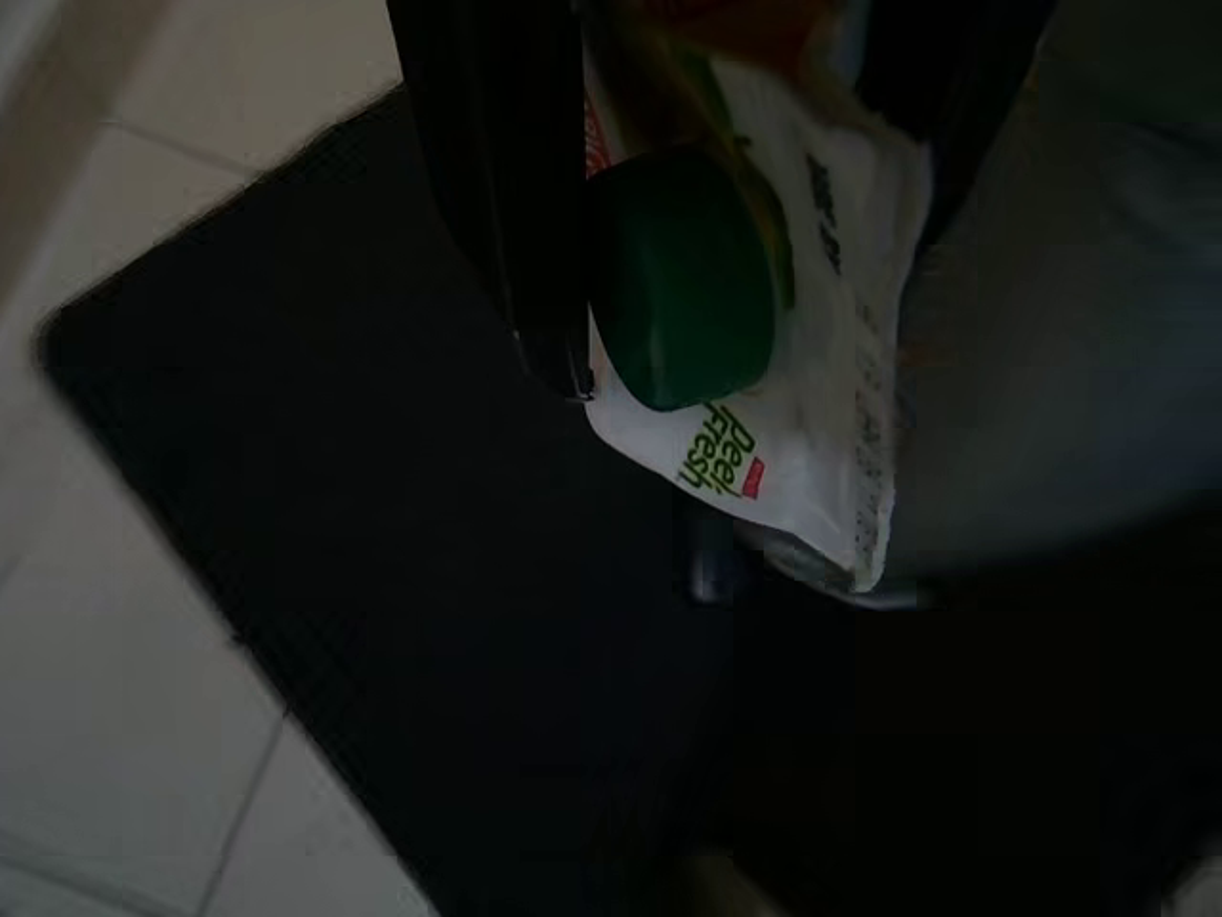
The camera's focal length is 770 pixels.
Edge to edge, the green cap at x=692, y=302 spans 2.0 centimeters.
